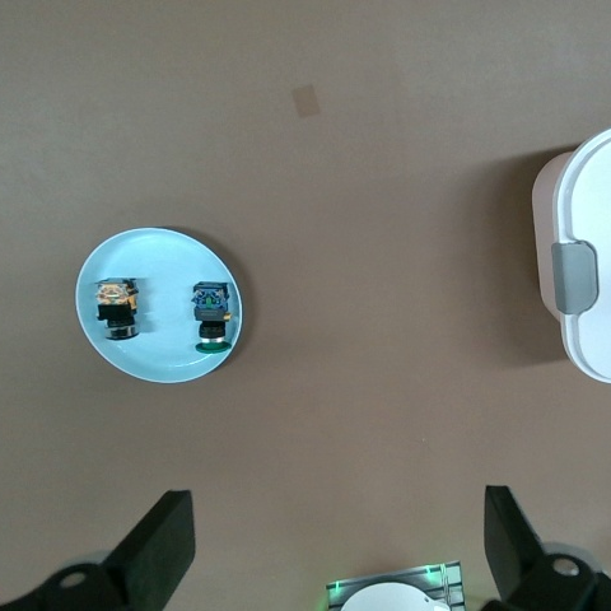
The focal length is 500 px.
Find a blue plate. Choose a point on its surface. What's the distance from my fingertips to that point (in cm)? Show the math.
Where the fingertips would meet: at (342, 497), depth ≈ 16.4 cm
Blue plate: at (167, 261), depth ≈ 54.9 cm
Forward = object depth - fingertip depth = 54.9 - 16.4 = 38.5 cm
Right of the fingertips ≈ -21.9 cm
Down from the fingertips ≈ -11.7 cm
Distance = sqrt(forward^2 + right^2 + down^2) = sqrt(38.5^2 + (-21.9)^2 + (-11.7)^2) = 45.8 cm
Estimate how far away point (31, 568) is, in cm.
66.8
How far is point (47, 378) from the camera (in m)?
0.590
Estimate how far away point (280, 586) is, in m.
0.689
